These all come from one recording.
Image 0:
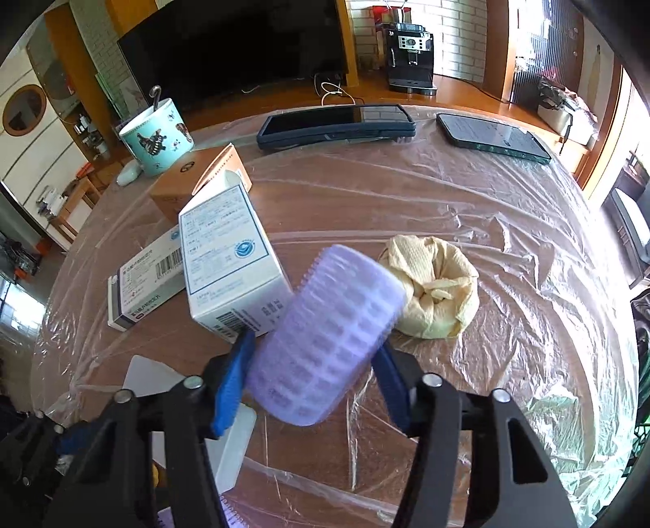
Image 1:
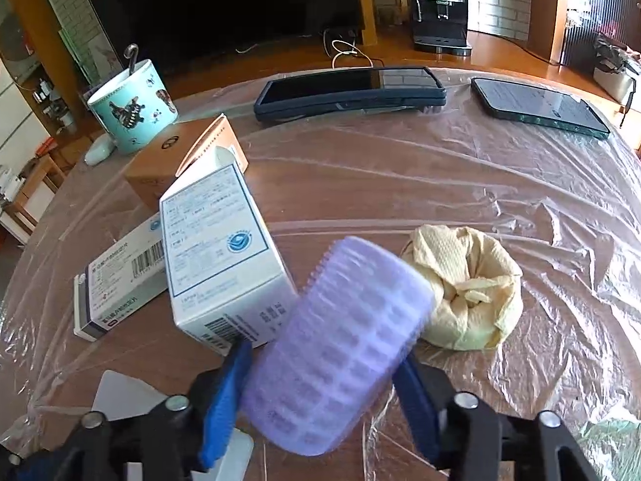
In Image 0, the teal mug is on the left.
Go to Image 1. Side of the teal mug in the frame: left.
